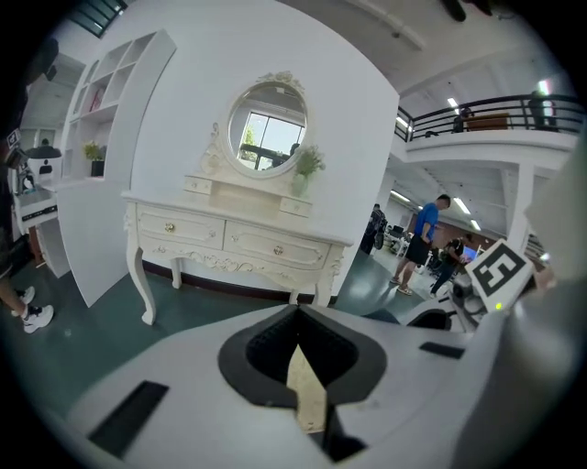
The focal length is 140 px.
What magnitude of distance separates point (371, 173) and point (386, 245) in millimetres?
5047

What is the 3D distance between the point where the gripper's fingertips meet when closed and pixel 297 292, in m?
0.981

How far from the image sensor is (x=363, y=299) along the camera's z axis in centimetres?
146.9

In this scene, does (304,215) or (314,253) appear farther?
(304,215)

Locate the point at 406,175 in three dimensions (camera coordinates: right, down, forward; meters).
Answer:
(3.358, -1.775, 3.274)

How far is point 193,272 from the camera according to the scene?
93.8cm

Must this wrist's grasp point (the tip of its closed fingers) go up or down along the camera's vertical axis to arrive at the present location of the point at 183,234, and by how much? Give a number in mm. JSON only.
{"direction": "up", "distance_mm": 55}

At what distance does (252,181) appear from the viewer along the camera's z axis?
0.782m

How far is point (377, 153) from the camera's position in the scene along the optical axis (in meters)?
0.866

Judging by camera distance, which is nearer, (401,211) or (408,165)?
(408,165)

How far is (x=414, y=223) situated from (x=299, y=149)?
22.229 feet

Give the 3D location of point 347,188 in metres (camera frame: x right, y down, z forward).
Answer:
(0.371, -0.327, 0.911)

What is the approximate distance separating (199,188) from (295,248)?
62.6 centimetres

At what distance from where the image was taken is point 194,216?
0.427m

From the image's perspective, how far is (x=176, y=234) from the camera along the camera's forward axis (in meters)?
0.424

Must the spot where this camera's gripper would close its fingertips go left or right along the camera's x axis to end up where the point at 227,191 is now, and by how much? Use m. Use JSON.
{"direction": "left", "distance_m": 0.399}

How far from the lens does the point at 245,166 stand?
2.473 ft

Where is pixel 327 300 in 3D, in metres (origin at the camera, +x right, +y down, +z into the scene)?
(0.159, 0.317, 0.610)

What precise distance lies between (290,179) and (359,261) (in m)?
2.496

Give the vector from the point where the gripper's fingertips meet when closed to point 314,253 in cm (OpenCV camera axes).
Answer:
(6.6, 1.8, 40.5)

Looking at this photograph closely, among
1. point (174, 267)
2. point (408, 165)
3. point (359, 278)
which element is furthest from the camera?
point (408, 165)

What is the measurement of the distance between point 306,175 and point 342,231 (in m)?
0.497

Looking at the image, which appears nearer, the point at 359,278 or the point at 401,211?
the point at 359,278

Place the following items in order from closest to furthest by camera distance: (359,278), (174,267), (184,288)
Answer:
(174,267) → (184,288) → (359,278)

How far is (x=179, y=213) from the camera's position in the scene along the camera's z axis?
16.06 inches

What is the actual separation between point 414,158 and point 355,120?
2.900 m

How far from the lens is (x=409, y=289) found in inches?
73.81
